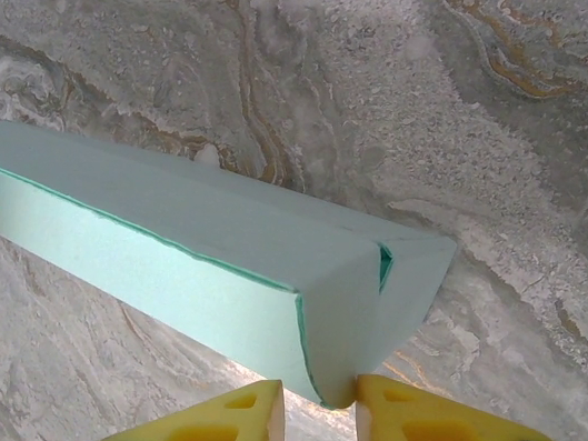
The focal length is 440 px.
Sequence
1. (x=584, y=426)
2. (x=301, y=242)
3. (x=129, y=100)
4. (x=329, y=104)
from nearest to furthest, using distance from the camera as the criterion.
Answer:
1. (x=301, y=242)
2. (x=584, y=426)
3. (x=329, y=104)
4. (x=129, y=100)

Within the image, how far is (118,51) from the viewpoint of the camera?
0.291 m

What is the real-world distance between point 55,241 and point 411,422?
0.118 meters

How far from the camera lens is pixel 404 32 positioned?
0.671 feet

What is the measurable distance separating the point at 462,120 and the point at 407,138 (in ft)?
0.083

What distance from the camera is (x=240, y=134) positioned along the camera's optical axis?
0.243 metres

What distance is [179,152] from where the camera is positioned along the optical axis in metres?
0.262

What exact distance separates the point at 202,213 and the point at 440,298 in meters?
0.118

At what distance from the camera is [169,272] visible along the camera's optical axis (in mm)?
111

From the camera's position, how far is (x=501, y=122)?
182 mm

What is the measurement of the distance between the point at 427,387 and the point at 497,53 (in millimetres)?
150

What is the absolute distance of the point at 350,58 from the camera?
0.216 m

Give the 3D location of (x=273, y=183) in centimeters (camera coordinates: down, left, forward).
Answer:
(-1.9, 1.0, 23.1)

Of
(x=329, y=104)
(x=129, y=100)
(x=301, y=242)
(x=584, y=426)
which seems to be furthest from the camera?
(x=129, y=100)

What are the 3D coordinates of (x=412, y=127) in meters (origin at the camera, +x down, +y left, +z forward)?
(-0.043, -0.055, 0.200)

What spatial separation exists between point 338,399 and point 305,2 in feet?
0.664

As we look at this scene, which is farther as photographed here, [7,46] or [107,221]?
[7,46]

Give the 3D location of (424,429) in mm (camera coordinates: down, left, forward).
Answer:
(35, -22, 70)

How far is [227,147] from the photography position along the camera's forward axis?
0.810 ft

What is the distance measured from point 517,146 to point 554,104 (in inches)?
0.83

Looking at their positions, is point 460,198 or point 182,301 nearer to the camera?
point 182,301

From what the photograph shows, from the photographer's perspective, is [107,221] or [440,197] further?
[440,197]

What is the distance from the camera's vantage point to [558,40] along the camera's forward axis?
0.572 feet
